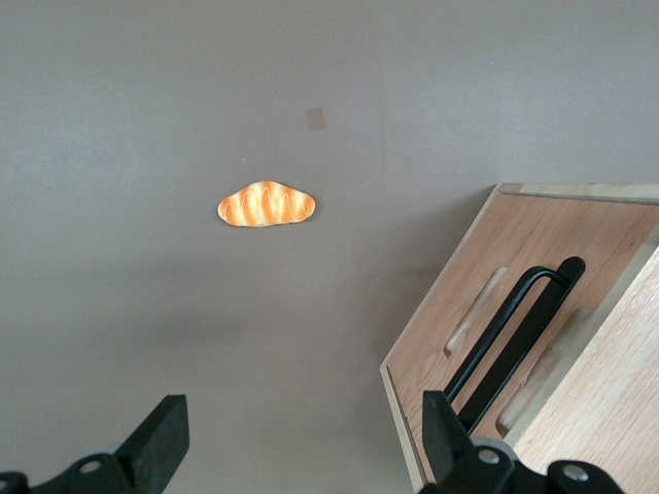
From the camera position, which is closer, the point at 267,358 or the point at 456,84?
the point at 456,84

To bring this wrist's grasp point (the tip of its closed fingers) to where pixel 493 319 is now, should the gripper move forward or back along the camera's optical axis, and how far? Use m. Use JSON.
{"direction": "forward", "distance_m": 0.189}

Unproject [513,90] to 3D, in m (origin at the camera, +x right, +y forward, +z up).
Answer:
(0.256, 0.562, 0.231)

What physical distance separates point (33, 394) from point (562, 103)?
0.908 meters

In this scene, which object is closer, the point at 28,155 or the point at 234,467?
the point at 28,155

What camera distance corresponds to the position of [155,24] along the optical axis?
0.534 metres

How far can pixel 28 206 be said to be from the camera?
1.869 ft

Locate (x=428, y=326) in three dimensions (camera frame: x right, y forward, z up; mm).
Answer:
(131, 545, -101)

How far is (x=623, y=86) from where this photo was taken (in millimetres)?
564

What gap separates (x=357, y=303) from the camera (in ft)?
1.996

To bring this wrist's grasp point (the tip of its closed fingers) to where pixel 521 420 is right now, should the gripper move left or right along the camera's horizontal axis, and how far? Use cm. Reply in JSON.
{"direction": "right", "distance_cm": 15.6}

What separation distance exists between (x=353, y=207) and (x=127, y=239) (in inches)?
13.18

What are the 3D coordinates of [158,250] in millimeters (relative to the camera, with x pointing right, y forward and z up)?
(-257, 586, 4)

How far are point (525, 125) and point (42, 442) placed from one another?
88.7cm

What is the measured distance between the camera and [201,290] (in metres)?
0.599

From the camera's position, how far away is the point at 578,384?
0.945 ft

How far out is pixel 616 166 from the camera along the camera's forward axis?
583 mm

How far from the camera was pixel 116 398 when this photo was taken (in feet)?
2.051

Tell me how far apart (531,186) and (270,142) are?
349mm

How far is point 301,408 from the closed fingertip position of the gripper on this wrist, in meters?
0.513

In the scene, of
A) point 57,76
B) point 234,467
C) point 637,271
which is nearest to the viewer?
point 637,271

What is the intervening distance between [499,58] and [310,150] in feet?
0.965

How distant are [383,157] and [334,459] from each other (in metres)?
0.489

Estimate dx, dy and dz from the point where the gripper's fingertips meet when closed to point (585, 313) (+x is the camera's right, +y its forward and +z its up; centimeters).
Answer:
(20.6, 14.1, 0.6)

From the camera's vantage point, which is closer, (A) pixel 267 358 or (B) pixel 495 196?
(B) pixel 495 196

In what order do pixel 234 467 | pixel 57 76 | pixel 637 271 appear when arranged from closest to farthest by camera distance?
pixel 637 271
pixel 57 76
pixel 234 467

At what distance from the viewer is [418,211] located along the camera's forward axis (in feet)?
1.927
